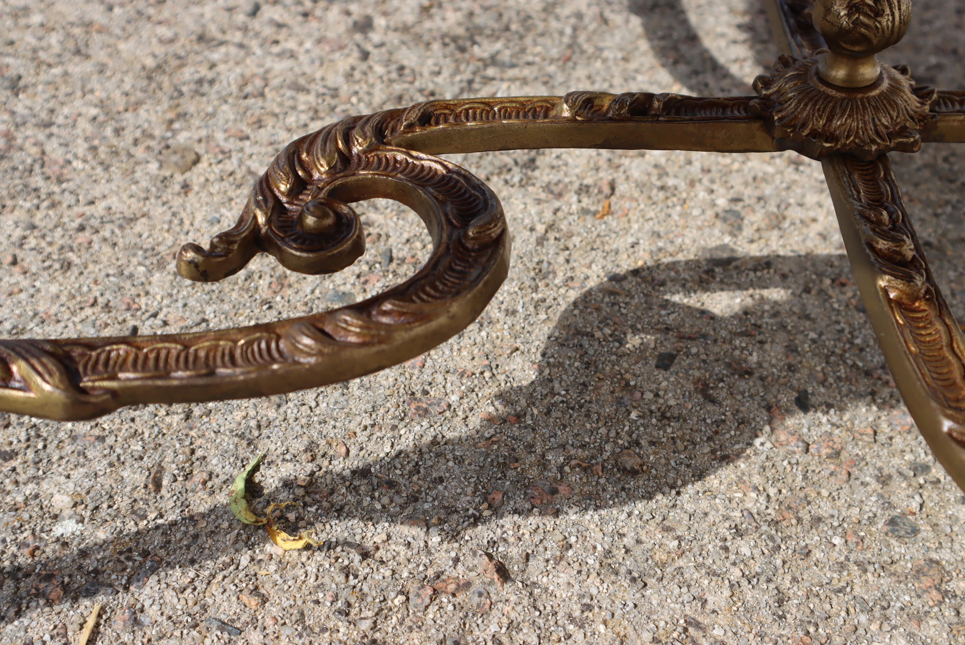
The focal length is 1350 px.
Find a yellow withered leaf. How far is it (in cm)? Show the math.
Location: (242, 494)
Edge pixels: (242, 520), (256, 457)
Apparent span = sqrt((256 - 242)^2 + (520 - 457)^2) = 65 px
Actual span ≈ 2.4 cm
Depth = focal length * actual span / apparent span = 1350 * 2.4 / 65 = 49.8 cm
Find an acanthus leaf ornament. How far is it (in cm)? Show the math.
Location: (842, 111)
Edge pixels: (754, 103), (935, 119)
Apparent span = sqrt((935 - 754)^2 + (119 - 103)^2) = 182 px
Actual span ≈ 6.8 cm
Depth = focal length * actual span / apparent span = 1350 * 6.8 / 182 = 50.4 cm
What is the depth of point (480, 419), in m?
0.528
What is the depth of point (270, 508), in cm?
49.6
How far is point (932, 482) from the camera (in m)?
0.513
